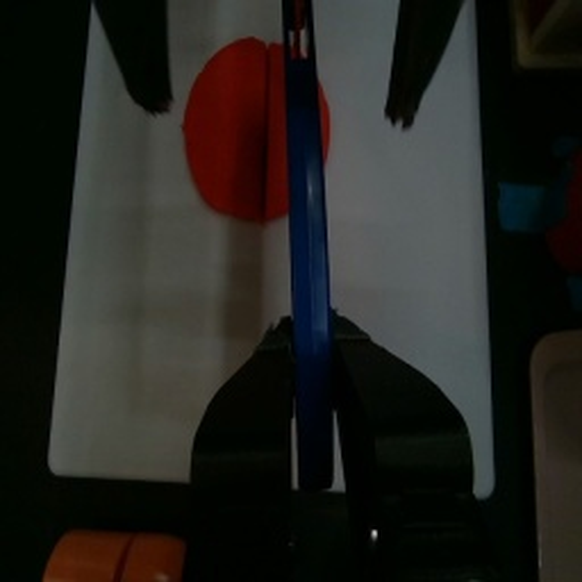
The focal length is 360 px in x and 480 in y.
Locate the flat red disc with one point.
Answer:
(239, 137)

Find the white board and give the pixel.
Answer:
[135,342]

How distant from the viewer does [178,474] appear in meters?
0.206
